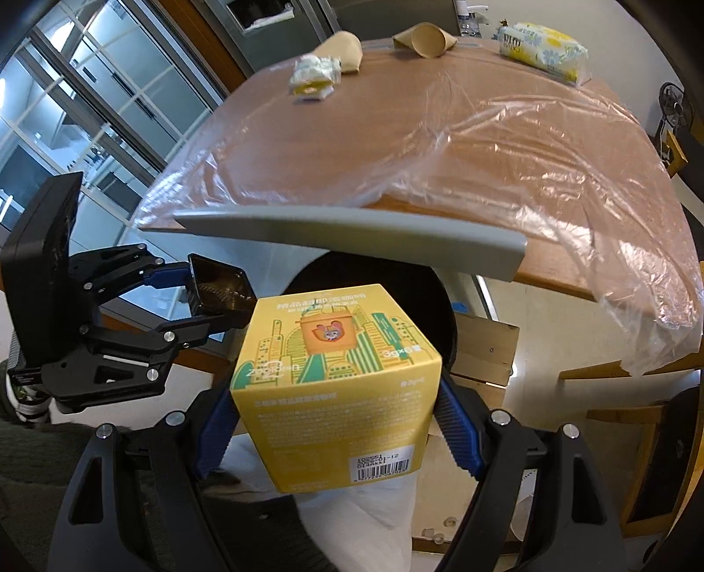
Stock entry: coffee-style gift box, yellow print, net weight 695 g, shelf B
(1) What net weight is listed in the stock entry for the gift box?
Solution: 695 g
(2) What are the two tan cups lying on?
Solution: The plastic-covered table
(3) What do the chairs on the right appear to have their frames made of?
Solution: Wood
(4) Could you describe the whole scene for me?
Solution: A black robotic gripper holds a printed box in front of a table draped in clear plastic. Paper cups and small packages sit at the far end of the table, with wooden chairs to the right. Glass-paned doors or partitions are on the left, and some cardboard lies below.
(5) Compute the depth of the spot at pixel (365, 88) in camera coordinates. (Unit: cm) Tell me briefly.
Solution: Close to 24.0 cm.
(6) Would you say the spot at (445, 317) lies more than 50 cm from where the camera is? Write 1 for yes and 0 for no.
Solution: 0
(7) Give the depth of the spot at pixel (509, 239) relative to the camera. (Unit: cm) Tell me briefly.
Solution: The depth is 10.9 cm.
